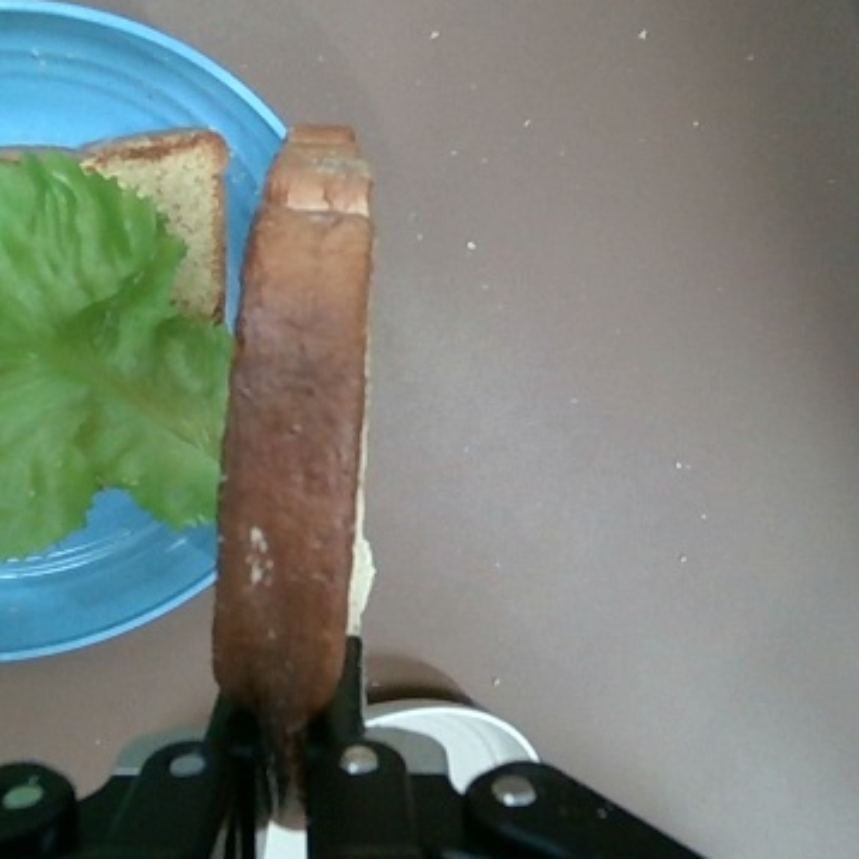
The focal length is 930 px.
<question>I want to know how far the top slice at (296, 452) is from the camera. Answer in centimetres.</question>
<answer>11.5cm.</answer>
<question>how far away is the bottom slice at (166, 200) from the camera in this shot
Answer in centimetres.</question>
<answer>27.2cm.</answer>
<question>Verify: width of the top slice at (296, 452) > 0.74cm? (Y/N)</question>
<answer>Y.</answer>
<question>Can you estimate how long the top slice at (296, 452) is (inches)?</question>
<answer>3.9in.</answer>
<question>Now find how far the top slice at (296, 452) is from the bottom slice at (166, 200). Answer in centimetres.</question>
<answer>17.3cm.</answer>
